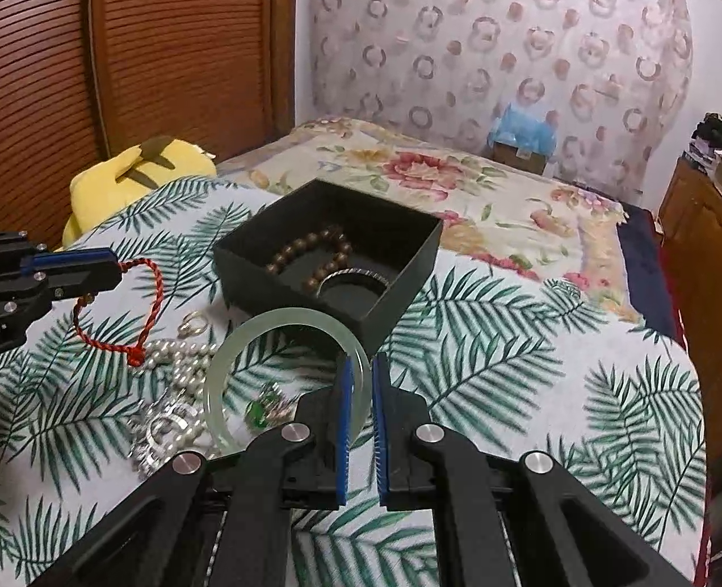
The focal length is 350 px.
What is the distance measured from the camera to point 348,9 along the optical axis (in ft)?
5.276

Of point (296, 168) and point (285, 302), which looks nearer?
point (285, 302)

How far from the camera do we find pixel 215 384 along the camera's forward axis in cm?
13.1

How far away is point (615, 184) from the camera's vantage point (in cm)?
155.5

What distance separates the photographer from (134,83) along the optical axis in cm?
66.8

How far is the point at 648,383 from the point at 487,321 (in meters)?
0.161

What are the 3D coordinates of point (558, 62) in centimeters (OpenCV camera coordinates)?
(107.2, -123.6, 135.7)

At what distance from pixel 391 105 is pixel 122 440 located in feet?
7.188

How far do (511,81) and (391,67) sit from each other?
71.6 cm

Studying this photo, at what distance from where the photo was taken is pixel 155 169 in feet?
2.042

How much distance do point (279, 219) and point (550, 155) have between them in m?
1.862

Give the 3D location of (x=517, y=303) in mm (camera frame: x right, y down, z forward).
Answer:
(134, 9, 279)

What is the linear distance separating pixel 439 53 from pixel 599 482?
2095mm

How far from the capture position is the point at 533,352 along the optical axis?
24.3cm

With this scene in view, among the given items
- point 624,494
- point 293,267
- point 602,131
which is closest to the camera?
point 624,494

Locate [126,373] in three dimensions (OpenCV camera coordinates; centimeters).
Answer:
(-17.3, 6.1, 21.3)

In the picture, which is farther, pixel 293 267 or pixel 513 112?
pixel 513 112

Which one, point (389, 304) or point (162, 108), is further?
point (162, 108)

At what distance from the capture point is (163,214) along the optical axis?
1.212ft

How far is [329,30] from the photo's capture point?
1738mm

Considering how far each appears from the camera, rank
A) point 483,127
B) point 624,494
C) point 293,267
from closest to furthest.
point 624,494 < point 293,267 < point 483,127

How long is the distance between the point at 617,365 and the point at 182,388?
0.333 meters

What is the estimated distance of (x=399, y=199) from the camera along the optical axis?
3.193 feet
